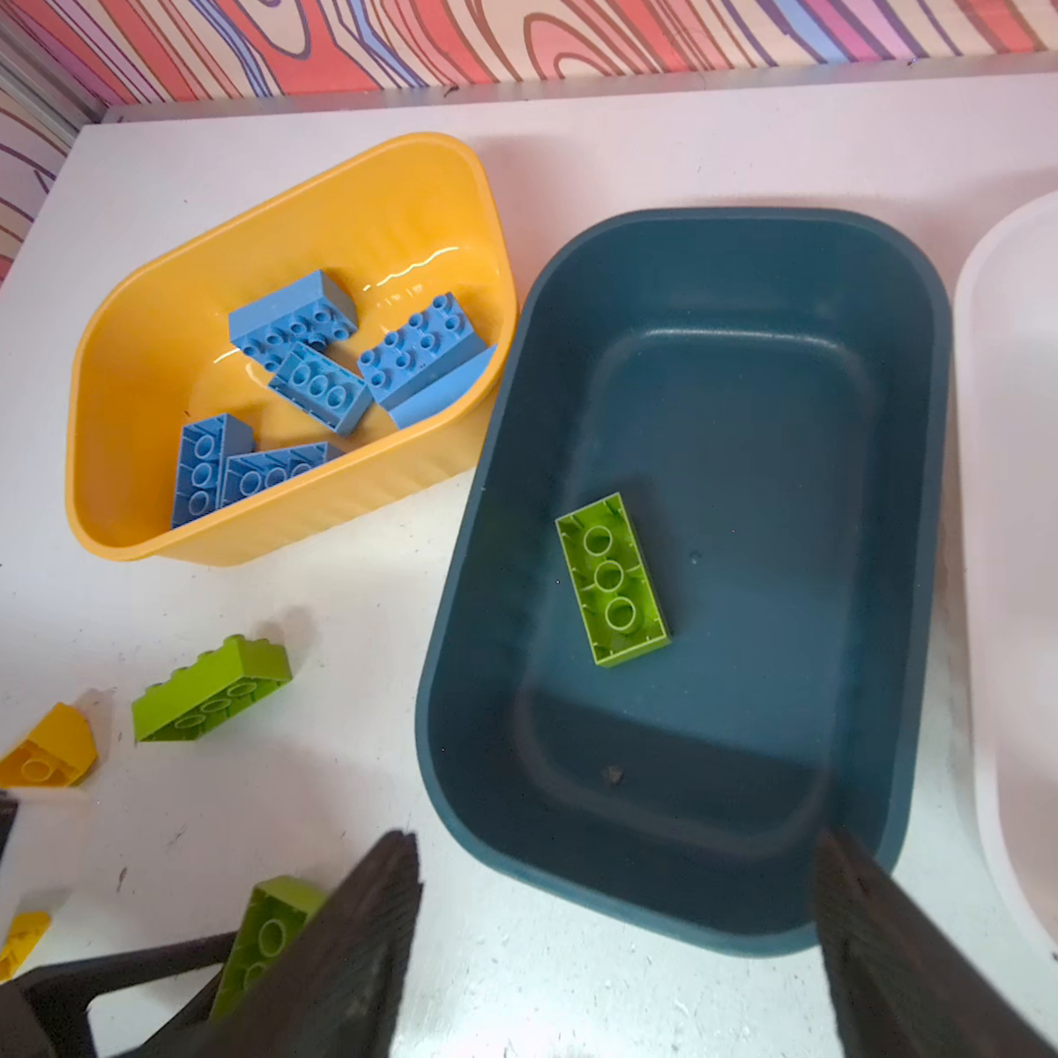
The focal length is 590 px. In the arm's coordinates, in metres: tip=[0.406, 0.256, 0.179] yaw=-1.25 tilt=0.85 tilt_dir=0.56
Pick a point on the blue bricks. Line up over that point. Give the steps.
Blue bricks: pixel (293, 320)
Going straight down, the gripper lands at: (702, 798)
Error right in the image ≈ -0.211 m
Error up in the image ≈ 0.236 m
Image right, in the arm's axes = (cos(yaw), sin(yaw)) = (cos(-1.25), sin(-1.25)) = (0.315, -0.949)
Image up, in the arm's axes = (-sin(yaw), cos(yaw)) = (0.949, 0.315)
Move = error right × image right + error up × image up = -0.211 × (0.315, -0.949) + 0.236 × (0.949, 0.315) = (0.157, 0.275) m
Target = tip + move = (0.406, 0.256) + (0.157, 0.275) = (0.563, 0.531) m
Distance to move = √(0.157² + 0.275²) = 0.317 m
Lined up already (within 0.02 m)? 0.317 ≥ 0.02, so no
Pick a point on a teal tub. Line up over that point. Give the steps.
Teal tub: pixel (738, 384)
Going straight down, the gripper lands at: (702, 798)
Error right in the image ≈ 0.029 m
Error up in the image ≈ 0.173 m
Image right, in the arm's axes = (cos(yaw), sin(yaw)) = (cos(-1.25), sin(-1.25)) = (0.315, -0.949)
Image up, in the arm's axes = (-sin(yaw), cos(yaw)) = (0.949, 0.315)
Move = error right × image right + error up × image up = 0.029 × (0.315, -0.949) + 0.173 × (0.949, 0.315) = (0.173, 0.027) m
Target = tip + move = (0.406, 0.256) + (0.173, 0.027) = (0.579, 0.283) m
Distance to move = √(0.173² + 0.027²) = 0.175 m
Lined up already (within 0.02 m)? 0.175 ≥ 0.02, so no
